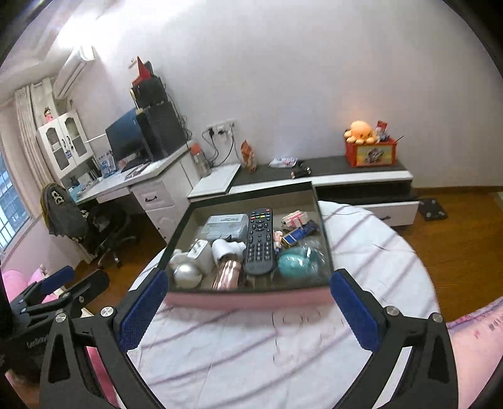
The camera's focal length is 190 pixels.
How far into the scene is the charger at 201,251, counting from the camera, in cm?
31 centimeters
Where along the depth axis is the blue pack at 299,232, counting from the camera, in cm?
31 centimeters
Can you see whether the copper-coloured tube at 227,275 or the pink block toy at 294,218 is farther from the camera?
the pink block toy
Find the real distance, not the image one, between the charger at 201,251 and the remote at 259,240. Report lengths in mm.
97 millimeters
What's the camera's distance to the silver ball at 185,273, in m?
0.29 meters
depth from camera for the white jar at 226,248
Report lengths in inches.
12 inches
